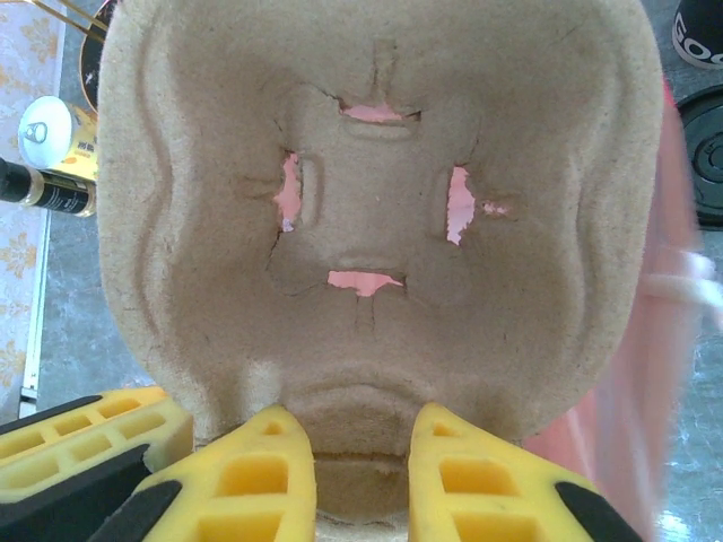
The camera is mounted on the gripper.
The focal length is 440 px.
### Based on this photo, what's the distance between the surface at (236, 139) and the pulp carrier seen at (373, 226)?
(1) 2.7 centimetres (2) 3.9 centimetres (3) 5.8 centimetres
2

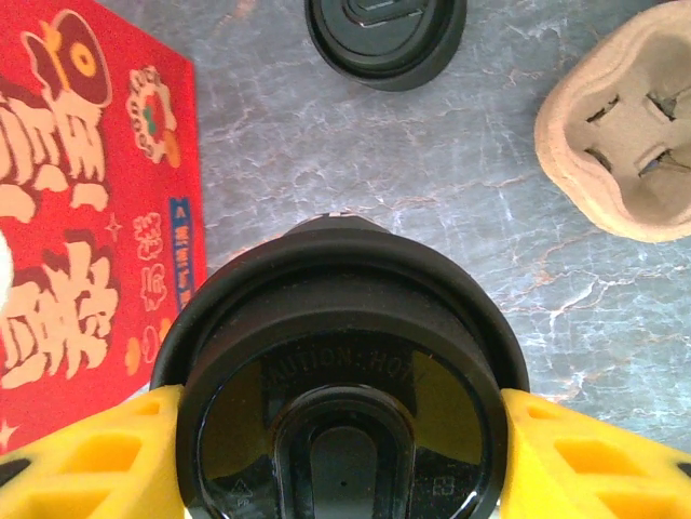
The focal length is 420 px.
### Based on this photo, what's the distance between the surface at (199, 212) and the takeout coffee seen at (339, 373)?
(1) 5.0 centimetres (2) 27.4 centimetres (3) 15.6 centimetres (4) 8.9 centimetres
2

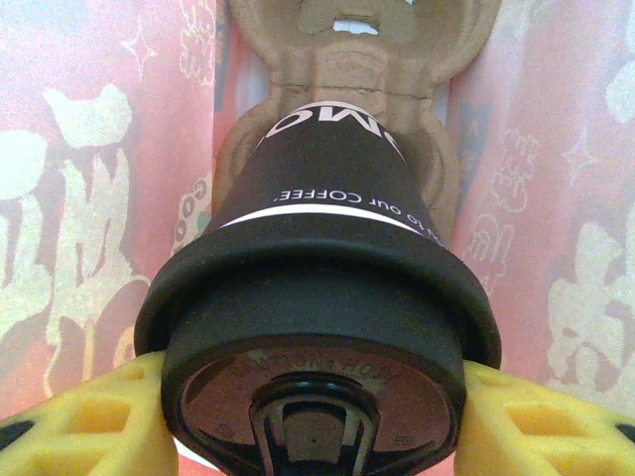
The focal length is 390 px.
### Based on this photo, what's the distance between the upright takeout coffee seen at (322, 199) and the surface at (419, 338)?
(1) 3.6 centimetres (2) 5.4 centimetres
1

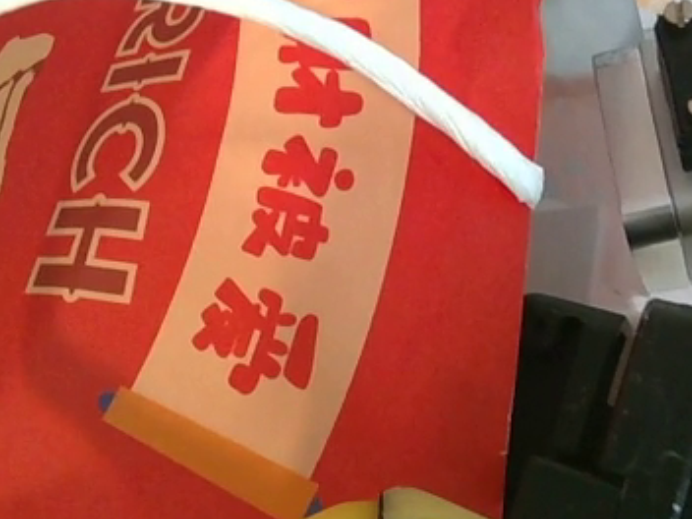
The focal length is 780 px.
### Based on this photo, what's the distance between the surface at (386, 246) and the surface at (411, 40)?
(1) 5.9 centimetres (2) 3.4 centimetres (3) 10.4 centimetres (4) 18.2 centimetres
2

